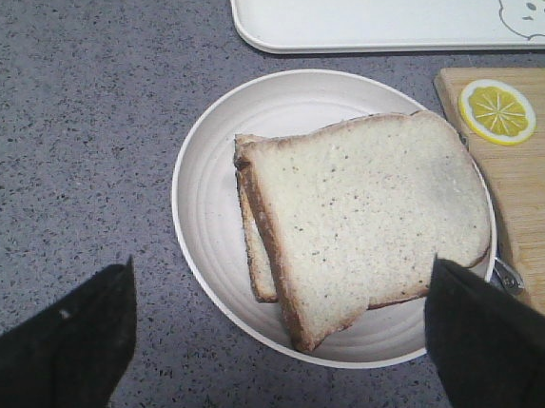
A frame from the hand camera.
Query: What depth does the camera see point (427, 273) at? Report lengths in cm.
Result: 26 cm
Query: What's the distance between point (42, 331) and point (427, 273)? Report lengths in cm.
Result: 22 cm
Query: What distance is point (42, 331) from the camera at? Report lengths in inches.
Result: 3 in
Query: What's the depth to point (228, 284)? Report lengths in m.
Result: 0.27 m
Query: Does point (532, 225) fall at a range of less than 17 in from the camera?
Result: yes
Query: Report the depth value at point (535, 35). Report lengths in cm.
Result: 43 cm
